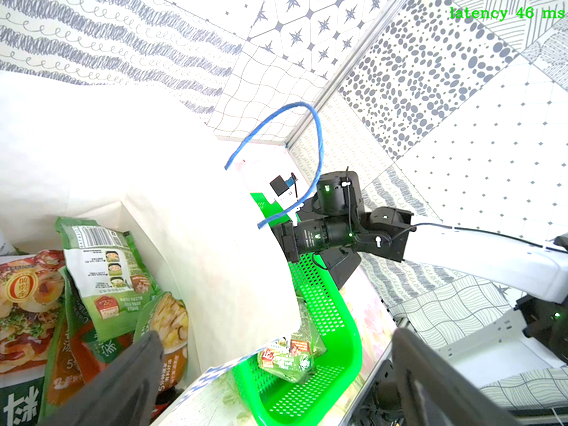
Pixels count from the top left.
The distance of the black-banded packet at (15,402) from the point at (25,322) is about 66 mm.
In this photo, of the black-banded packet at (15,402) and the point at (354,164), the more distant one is the point at (354,164).
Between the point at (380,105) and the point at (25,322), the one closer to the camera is the point at (25,322).
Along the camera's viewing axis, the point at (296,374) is 426 mm out.
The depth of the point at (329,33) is 671 mm.
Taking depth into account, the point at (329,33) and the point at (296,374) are 789 mm apart.
